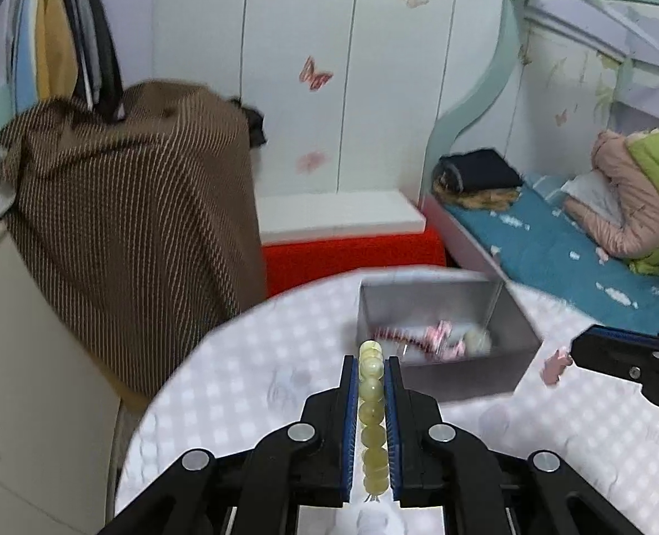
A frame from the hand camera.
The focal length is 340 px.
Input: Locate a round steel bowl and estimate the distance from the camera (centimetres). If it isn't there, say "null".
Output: null
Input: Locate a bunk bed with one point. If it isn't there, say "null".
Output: x=564, y=251
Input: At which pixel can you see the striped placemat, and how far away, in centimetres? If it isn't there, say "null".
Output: null
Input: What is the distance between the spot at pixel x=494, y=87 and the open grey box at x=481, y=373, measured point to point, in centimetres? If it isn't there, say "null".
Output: 140.1 cm
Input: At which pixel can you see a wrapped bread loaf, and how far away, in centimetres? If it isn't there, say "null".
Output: null
